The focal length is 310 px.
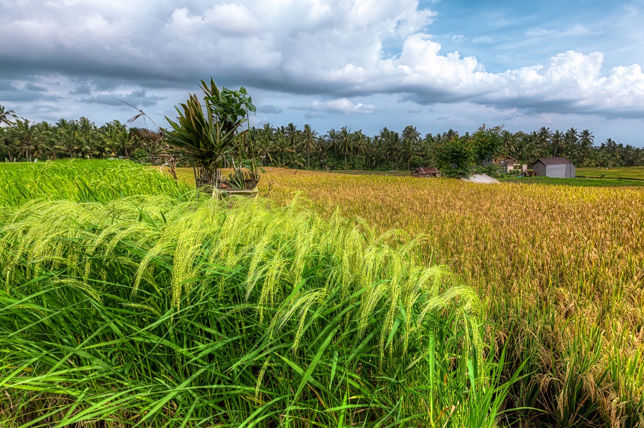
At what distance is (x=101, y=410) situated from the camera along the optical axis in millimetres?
1450

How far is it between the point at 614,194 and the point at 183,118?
12408mm

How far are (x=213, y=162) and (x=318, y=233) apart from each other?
4.15 metres

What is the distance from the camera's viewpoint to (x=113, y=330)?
5.01 ft

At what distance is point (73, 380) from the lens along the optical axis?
4.84 feet

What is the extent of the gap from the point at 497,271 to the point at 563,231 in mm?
2637

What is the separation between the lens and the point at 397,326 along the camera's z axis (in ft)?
4.33

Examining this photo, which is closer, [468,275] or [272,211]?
[468,275]

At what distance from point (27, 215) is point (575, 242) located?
6081 millimetres

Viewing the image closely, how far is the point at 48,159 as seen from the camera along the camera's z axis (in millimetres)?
9648

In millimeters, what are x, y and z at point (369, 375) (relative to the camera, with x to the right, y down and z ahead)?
(240, 816, 1540)

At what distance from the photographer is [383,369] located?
1.48 meters

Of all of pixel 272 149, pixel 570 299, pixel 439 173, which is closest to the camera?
pixel 570 299

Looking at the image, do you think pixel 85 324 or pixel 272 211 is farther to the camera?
pixel 272 211

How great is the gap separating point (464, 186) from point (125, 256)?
13.1 metres

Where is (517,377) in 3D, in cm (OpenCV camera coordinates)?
(117, 97, 182)

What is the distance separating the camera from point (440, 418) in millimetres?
1319

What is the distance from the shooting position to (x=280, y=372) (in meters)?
1.48

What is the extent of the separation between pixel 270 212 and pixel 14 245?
196cm

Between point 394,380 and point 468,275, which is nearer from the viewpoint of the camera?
point 394,380

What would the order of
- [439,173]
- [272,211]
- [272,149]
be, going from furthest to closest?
1. [272,149]
2. [439,173]
3. [272,211]

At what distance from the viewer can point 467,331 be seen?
48.8 inches

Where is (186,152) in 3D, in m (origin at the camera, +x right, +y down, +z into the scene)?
(-2.69, -1.21, 6.07)
